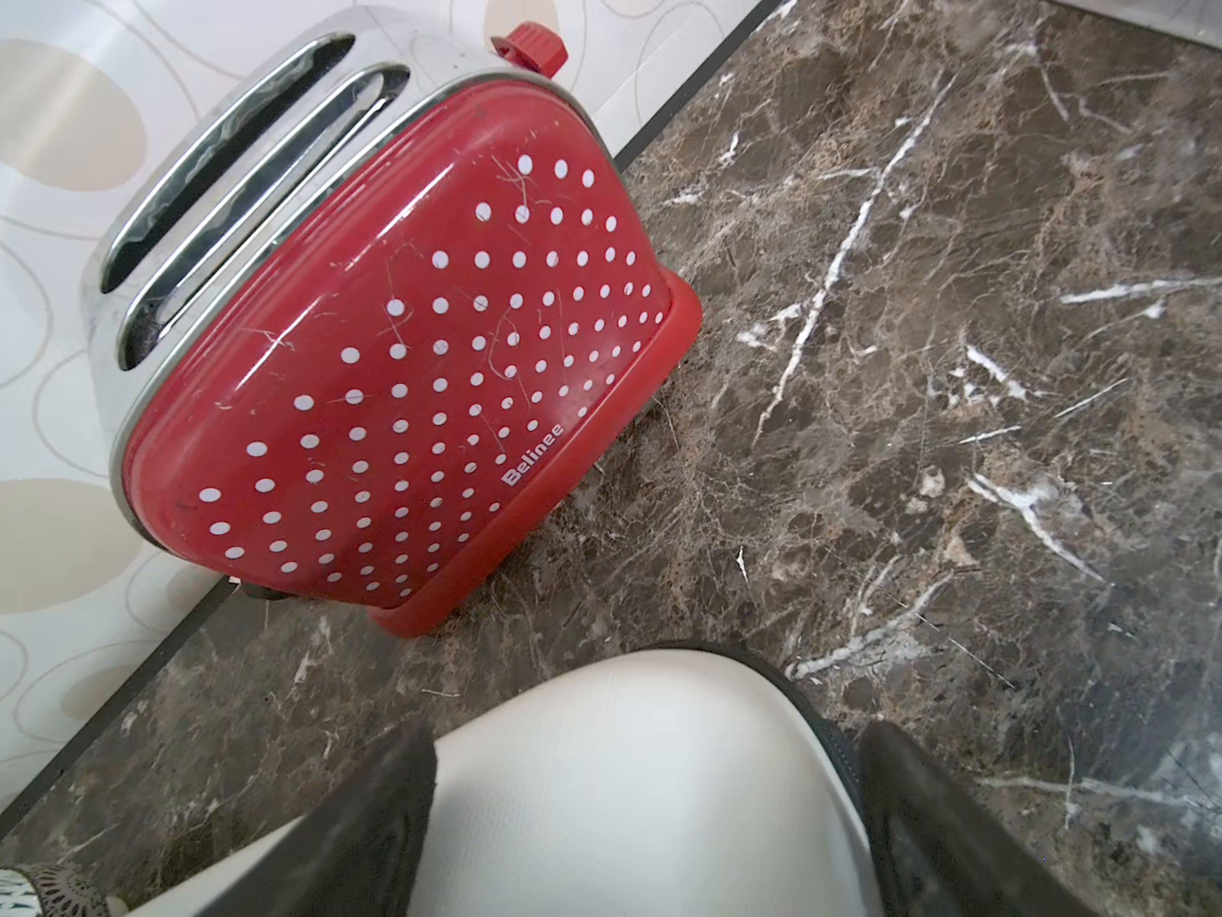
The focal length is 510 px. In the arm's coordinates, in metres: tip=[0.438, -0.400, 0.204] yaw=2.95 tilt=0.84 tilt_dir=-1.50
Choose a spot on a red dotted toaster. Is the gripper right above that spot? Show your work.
Red dotted toaster: at (390, 316)
Going straight down, the gripper lands at: (749, 684)
Gap right in the image ≈ -0.110 m
Gap up in the image ≈ 0.128 m
Image right, in the arm's axes = (cos(yaw), sin(yaw)) = (cos(2.95), sin(2.95)) = (-0.982, 0.190)
Image up, in the arm's axes = (-sin(yaw), cos(yaw)) = (-0.190, -0.982)
Move = gap right · image right + gap up · image up = -0.110 · (-0.982, 0.190) + 0.128 · (-0.190, -0.982) = (0.084, -0.147) m
New position = tip + move = (0.438, -0.400) + (0.084, -0.147) = (0.522, -0.547) m
Distance to move = √(0.084² + (-0.147)²) = 0.169 m
Lined up (within 0.02 m)? 0.169 ≥ 0.02, so no
